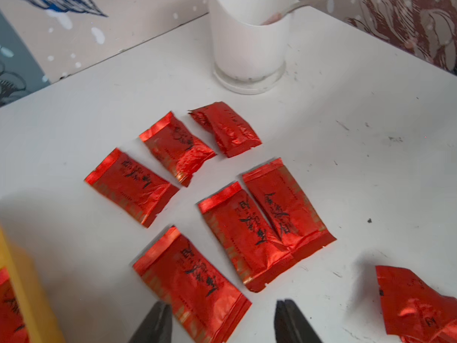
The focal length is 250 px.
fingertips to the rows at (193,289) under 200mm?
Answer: Yes.
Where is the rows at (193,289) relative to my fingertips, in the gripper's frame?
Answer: Left 30mm / down 110mm / forward 97mm.
